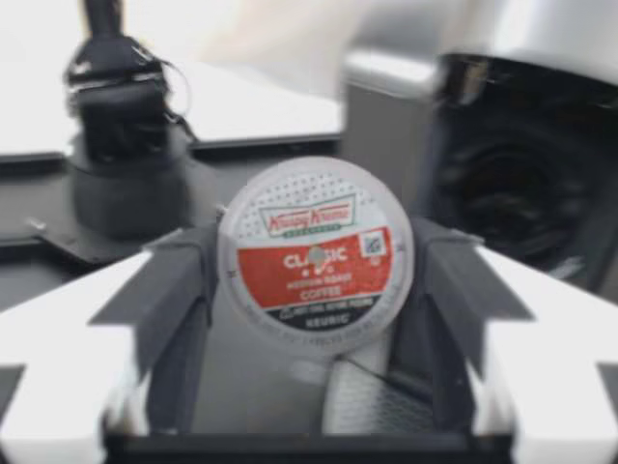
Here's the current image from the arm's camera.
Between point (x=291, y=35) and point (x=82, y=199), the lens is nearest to point (x=82, y=199).
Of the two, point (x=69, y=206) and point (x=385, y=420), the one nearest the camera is point (x=385, y=420).
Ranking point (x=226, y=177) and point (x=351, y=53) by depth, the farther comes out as point (x=226, y=177).
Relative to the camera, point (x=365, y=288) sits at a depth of 11.7 centimeters.
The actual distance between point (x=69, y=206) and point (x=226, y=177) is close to 18.0 centimeters.
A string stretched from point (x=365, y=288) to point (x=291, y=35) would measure 74.6 centimeters.
